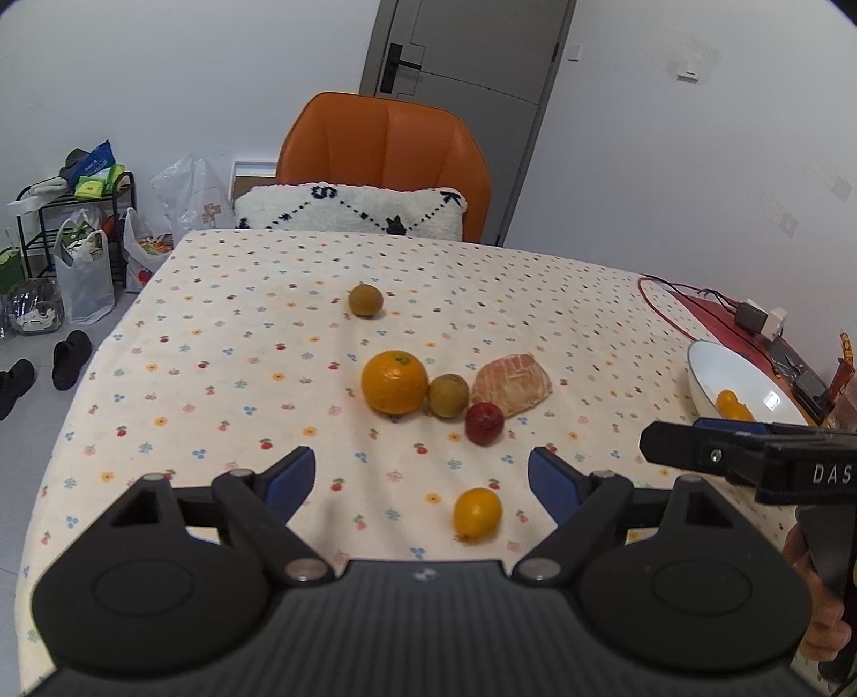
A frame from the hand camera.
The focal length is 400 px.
Camera distance of the white plate at (x=718, y=369)?
a) 0.359 metres
b) 0.090 metres
c) 0.045 metres
d) 0.180 metres
a
For a two-finger grasp, how wide is the larger orange at (x=394, y=383)?
a) 0.008 metres
b) 0.018 metres
c) 0.039 metres
c
How far should the jaws open to grab the green-brown round fruit at (x=448, y=390)?
a) 0.025 metres
b) 0.012 metres
c) 0.052 metres
d) 0.006 metres
a
